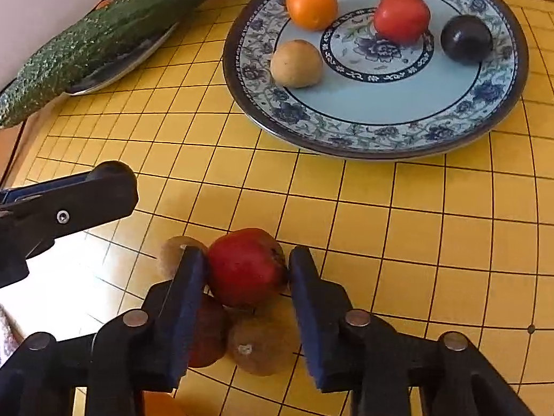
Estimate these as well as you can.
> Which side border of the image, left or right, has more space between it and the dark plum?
left
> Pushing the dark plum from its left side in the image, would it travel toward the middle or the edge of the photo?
the edge
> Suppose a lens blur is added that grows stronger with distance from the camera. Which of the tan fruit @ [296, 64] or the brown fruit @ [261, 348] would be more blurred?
the tan fruit
